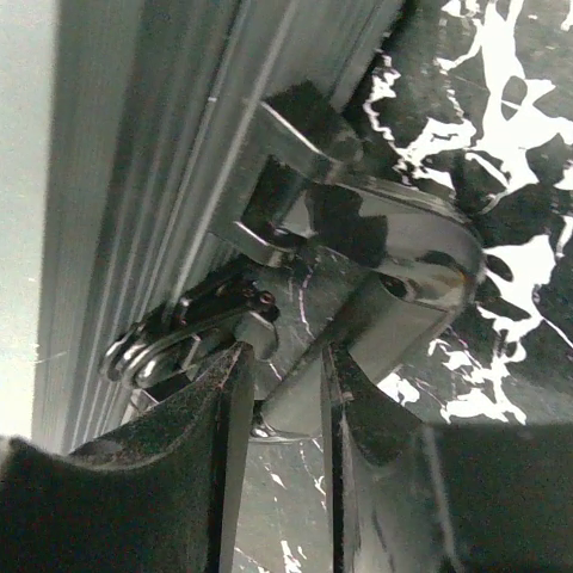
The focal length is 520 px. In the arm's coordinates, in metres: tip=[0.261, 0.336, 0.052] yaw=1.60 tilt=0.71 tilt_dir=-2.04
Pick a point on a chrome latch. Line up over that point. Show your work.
Chrome latch: pixel (394, 256)
Where the gripper would land: (350, 299)
Gap right in the picture ≈ 0.029 m
Gap up in the picture ≈ 0.038 m
Picture right, in the arm's axes = (cos(yaw), sin(yaw)) = (cos(1.60), sin(1.60)) = (-0.029, 1.000)
Picture up, in the arm's axes = (-sin(yaw), cos(yaw)) = (-1.000, -0.029)
Move = gap right * picture right + gap up * picture up = 0.029 * (-0.029, 1.000) + 0.038 * (-1.000, -0.029) = (-0.039, 0.028) m
New position = tip + move = (0.261, 0.336) + (-0.039, 0.028) = (0.222, 0.364) m
Length of the move = sqrt((-0.039)^2 + 0.028^2) = 0.048 m
Already lined up (within 0.02 m)? 0.048 >= 0.02, so no
